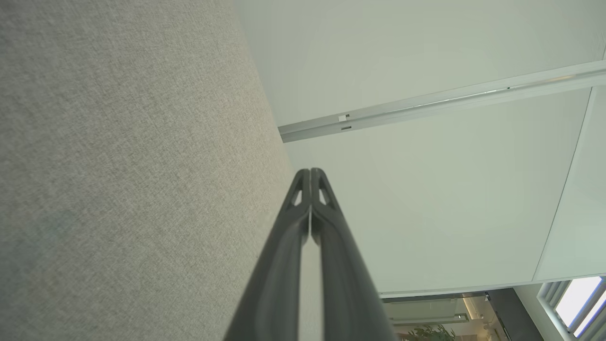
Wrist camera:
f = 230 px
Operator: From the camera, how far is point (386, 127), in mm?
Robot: 727 mm
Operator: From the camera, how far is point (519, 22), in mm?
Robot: 537 mm
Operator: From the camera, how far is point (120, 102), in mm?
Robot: 150 mm
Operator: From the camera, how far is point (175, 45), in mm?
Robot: 203 mm
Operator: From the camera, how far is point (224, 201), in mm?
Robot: 237 mm
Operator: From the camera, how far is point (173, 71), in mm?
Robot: 196 mm
